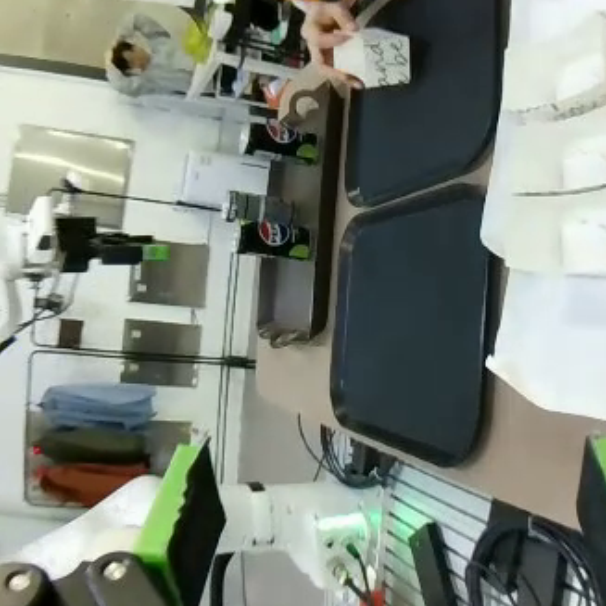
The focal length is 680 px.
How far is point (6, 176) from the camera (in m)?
2.946
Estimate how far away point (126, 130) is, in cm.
310.6
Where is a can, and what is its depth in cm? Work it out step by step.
Position in the image: (260, 238)
Endpoints: (238, 235), (310, 243)
Apparent size = sqrt((310 - 238)**2 + (243 - 235)**2) = 72 px
Real size ~ 9.6 cm
Depth = focal length * real size / apparent size = 680 * 9.6 / 72 = 90.7 cm
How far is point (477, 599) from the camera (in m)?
0.721
